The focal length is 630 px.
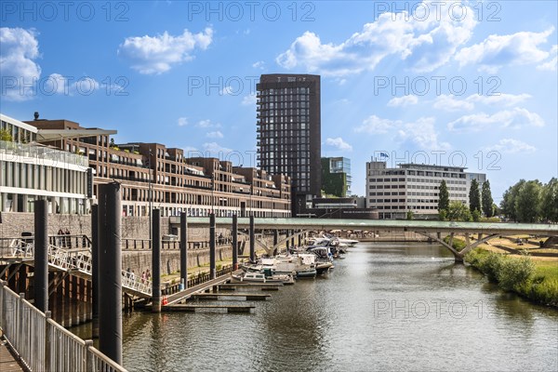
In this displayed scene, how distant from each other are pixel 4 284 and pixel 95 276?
15670mm

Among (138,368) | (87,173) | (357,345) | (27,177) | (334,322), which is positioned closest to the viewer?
(138,368)

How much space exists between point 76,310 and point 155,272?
21.9 ft

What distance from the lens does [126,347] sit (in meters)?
35.9

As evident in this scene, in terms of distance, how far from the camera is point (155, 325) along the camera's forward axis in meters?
41.5

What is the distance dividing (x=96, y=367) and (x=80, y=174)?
2176 inches

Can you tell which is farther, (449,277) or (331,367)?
(449,277)

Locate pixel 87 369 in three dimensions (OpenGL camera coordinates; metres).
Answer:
(-3.49, -3.36, -11.55)

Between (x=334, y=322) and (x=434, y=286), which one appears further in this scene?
(x=434, y=286)

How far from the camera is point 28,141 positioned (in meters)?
67.0

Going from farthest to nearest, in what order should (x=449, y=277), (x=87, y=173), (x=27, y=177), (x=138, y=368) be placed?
(x=449, y=277) > (x=87, y=173) > (x=27, y=177) > (x=138, y=368)

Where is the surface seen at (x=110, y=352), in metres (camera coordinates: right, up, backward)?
(-4.62, -4.54, -17.30)

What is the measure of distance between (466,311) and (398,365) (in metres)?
20.3

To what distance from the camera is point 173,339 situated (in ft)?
124

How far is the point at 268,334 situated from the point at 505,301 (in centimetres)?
2567

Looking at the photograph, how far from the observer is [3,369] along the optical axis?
14.9m

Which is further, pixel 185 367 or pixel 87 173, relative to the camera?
pixel 87 173

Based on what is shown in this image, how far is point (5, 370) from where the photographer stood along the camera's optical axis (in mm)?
14852

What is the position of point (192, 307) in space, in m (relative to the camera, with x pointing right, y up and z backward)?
(-6.45, -9.01, -46.91)

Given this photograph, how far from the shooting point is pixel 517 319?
46.2 metres

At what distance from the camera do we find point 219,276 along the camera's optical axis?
6962cm

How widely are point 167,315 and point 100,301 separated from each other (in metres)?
28.7

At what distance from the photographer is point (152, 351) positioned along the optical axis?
35.2 m
